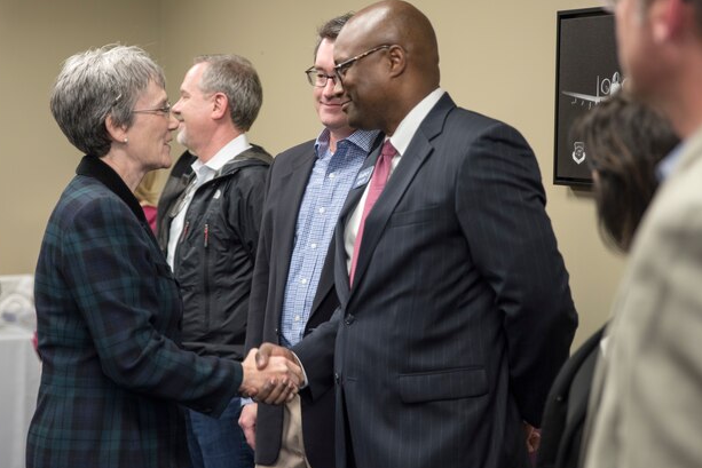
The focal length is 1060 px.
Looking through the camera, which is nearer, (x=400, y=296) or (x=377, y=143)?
(x=400, y=296)

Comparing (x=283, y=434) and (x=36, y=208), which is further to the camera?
(x=36, y=208)

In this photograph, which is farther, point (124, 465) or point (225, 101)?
point (225, 101)

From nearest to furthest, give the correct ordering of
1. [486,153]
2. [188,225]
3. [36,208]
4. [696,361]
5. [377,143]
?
[696,361] < [486,153] < [377,143] < [188,225] < [36,208]

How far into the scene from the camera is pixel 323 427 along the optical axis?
2529 millimetres

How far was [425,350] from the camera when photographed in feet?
6.86

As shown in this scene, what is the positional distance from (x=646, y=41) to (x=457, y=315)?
112 cm

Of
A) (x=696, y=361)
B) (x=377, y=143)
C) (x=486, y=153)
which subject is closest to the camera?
(x=696, y=361)

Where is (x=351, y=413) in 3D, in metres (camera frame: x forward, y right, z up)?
(2.22, 0.00, -0.38)

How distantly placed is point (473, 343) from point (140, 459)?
2.39 ft

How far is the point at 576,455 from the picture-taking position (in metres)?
1.46

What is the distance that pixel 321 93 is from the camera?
9.71 feet

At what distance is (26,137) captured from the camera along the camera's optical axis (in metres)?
5.42

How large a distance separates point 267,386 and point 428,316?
51 cm

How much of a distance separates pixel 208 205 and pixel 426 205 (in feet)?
4.76

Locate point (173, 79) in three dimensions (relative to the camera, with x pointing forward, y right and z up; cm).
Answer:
(602, -101, 88)

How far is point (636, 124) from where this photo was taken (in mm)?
1508

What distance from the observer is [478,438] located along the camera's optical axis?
2089mm

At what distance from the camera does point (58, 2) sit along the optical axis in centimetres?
571

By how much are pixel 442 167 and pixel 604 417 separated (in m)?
1.20

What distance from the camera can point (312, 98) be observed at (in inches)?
184

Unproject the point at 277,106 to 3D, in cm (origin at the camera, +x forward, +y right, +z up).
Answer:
(497, -34, 60)

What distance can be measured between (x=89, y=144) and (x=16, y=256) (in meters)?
3.36
